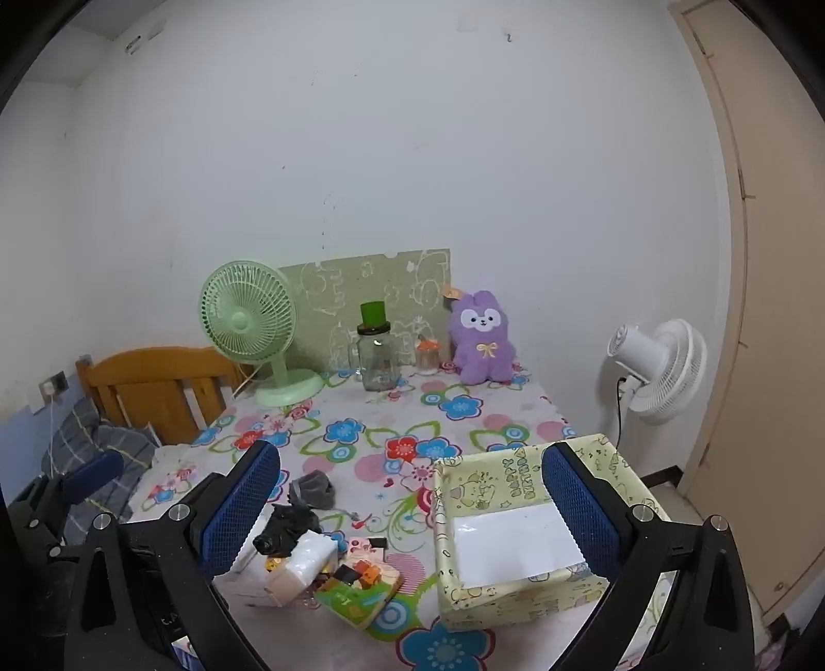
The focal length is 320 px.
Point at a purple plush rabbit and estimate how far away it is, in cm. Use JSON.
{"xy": [485, 355], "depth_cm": 66.5}
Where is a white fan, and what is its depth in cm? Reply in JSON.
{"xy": [665, 362], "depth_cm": 60.6}
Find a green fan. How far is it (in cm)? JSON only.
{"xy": [247, 304], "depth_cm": 54.1}
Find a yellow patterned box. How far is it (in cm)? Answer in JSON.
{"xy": [482, 483], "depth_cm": 31.4}
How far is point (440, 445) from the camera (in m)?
0.49
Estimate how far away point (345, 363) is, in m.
0.83
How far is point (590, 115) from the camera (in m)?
0.58
